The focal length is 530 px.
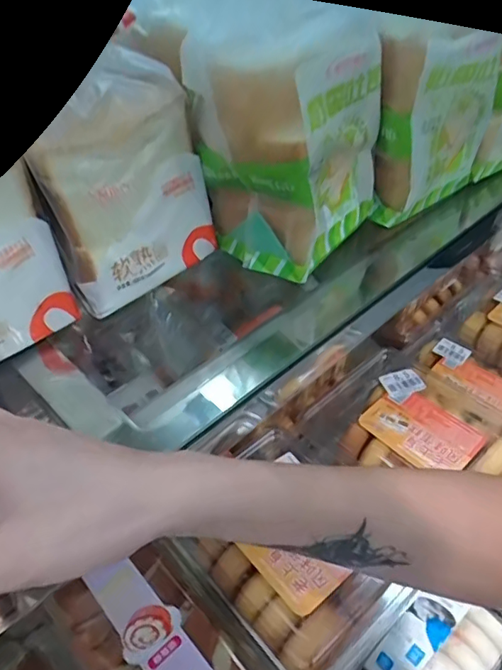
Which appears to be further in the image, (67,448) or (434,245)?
(434,245)

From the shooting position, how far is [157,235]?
39.0 cm

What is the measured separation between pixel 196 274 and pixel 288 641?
20.73 inches

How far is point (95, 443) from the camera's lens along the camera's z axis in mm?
239

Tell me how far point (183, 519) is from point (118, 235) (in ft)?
0.712

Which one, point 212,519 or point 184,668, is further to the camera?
point 184,668

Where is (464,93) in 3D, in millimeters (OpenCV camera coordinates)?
(158, -178, 389)

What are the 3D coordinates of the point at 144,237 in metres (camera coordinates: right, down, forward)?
(-0.077, -0.071, 0.383)

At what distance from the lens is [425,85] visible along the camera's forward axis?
374 mm

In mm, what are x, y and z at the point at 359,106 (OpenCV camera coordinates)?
(76, -161, 372)

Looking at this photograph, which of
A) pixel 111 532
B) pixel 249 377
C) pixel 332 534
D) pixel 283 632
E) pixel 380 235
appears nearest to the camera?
pixel 111 532

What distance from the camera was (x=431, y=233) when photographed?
466 millimetres

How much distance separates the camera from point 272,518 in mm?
232

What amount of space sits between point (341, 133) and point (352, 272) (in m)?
0.132

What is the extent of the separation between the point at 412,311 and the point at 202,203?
38.1cm

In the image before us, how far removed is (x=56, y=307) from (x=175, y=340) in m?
0.360

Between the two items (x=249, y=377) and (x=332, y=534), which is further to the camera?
(x=249, y=377)

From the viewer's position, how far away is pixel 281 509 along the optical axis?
9.16 inches

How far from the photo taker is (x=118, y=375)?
736 millimetres

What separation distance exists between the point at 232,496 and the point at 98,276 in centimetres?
20.6

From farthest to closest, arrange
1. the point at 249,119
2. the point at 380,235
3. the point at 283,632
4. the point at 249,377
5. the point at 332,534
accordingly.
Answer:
1. the point at 249,377
2. the point at 380,235
3. the point at 283,632
4. the point at 249,119
5. the point at 332,534

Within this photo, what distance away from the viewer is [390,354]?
0.561 meters

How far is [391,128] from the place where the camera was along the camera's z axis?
39.7 centimetres
